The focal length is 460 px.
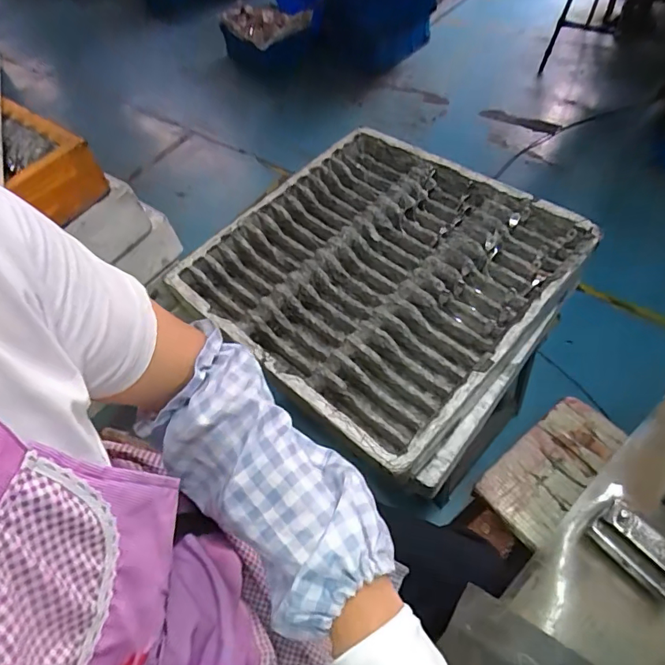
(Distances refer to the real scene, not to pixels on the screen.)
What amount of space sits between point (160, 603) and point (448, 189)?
84.3 cm

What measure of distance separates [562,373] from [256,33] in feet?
7.17

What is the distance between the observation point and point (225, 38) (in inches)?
96.38

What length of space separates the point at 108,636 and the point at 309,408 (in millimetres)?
416

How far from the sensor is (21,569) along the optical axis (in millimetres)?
217

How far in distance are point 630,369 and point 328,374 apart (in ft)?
3.59

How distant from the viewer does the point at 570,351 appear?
1.40 metres

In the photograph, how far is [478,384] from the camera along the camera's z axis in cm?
66.3

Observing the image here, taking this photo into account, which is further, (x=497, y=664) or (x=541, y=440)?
(x=541, y=440)

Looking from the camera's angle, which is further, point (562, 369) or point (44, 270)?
point (562, 369)

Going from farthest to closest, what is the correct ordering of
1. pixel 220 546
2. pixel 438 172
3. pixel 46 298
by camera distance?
pixel 438 172
pixel 220 546
pixel 46 298

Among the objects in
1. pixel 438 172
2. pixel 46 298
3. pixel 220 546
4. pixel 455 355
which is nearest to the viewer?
pixel 46 298

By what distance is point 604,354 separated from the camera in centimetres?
138.2

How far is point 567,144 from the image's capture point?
6.386 feet

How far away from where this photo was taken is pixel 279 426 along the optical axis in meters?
0.38

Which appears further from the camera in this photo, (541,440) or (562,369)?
(562,369)

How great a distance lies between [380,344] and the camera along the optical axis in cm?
72.5

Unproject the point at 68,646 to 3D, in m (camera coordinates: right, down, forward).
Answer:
(-0.136, 0.162, 0.240)

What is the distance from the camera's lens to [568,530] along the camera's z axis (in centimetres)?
42.2

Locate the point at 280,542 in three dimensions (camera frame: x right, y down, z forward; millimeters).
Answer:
(-36, 149, 328)

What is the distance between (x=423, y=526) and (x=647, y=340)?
3.715ft

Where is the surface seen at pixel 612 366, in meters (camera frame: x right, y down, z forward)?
(0.824, 0.099, 1.369)

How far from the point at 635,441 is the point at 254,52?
8.166ft
